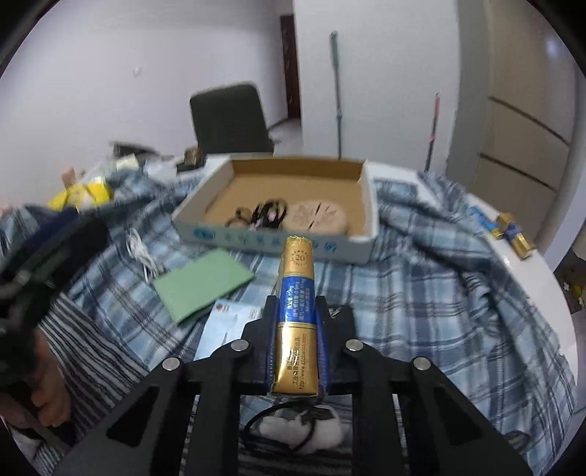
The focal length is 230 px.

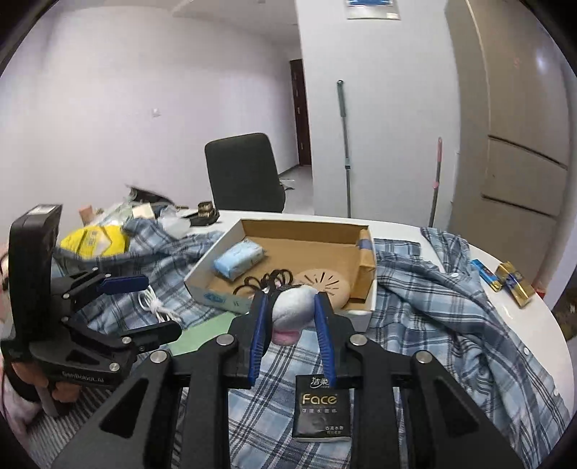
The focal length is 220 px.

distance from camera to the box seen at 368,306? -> 23.0cm.
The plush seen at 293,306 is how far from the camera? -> 10.9cm.
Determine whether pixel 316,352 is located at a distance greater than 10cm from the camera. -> Yes.
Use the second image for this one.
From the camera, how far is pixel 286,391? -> 17.9cm.
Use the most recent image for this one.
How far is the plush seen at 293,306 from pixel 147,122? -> 204.6cm.
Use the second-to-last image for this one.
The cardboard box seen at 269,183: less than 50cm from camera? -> Yes.
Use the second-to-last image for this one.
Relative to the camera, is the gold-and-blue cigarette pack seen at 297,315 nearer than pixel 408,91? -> Yes.
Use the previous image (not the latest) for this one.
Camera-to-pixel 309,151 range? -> 143.5cm.
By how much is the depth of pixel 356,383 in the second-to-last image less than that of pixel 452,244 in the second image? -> 26.0cm.
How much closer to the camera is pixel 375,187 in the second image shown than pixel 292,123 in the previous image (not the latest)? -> 240.8cm.
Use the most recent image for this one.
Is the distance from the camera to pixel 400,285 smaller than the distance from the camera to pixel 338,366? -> No.
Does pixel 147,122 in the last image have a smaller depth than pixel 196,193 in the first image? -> No.
